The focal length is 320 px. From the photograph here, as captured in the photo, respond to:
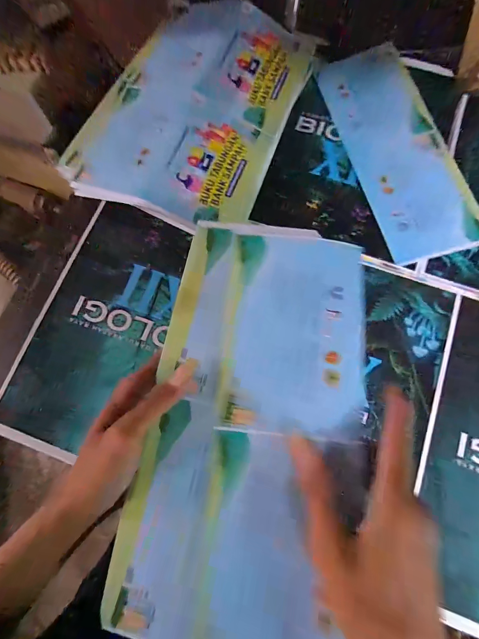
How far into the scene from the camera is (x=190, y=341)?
25.0 centimetres

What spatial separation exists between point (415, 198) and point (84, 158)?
400 millimetres

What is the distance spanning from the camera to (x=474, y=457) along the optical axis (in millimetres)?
320

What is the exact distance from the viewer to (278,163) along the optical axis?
0.42 metres

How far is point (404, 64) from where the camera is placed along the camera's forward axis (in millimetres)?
437

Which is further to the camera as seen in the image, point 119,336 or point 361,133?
point 361,133

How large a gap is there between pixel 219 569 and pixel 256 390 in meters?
0.12

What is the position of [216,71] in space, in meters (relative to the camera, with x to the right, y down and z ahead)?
(-0.029, -0.308, 0.411)

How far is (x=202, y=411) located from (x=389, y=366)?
0.22 m

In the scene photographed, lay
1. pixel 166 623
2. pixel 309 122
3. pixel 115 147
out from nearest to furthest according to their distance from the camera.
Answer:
pixel 166 623 → pixel 115 147 → pixel 309 122

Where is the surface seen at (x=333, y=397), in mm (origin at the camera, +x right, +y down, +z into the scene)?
(67, 57, 229)

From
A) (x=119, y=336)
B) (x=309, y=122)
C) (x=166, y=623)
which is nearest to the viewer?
(x=166, y=623)

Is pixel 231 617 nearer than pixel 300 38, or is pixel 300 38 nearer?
pixel 231 617

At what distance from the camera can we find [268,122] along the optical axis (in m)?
0.41

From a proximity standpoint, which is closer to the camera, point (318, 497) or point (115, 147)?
point (318, 497)

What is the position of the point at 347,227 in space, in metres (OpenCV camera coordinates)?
(0.130, -0.110, 0.395)

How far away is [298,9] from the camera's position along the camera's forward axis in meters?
0.43

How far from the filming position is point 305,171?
41.8cm

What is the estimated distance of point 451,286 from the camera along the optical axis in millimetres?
375

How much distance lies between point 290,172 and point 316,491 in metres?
0.36

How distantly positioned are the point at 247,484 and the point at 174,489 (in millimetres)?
51

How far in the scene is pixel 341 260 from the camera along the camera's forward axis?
10.16 inches

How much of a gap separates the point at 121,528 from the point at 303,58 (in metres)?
0.56
